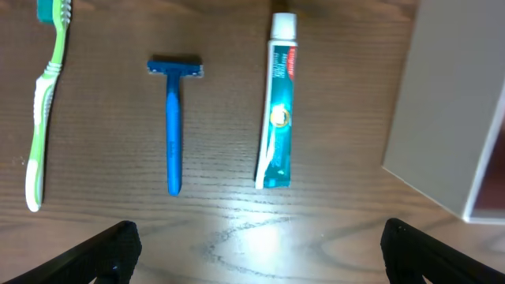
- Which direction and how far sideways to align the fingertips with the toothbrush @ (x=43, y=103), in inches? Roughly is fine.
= left 6
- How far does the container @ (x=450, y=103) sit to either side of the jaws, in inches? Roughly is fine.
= right 5
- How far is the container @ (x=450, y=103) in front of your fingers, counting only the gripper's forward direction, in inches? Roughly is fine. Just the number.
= 4
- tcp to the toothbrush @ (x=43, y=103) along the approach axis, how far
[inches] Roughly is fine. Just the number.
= 5
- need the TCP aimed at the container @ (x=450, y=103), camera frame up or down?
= up
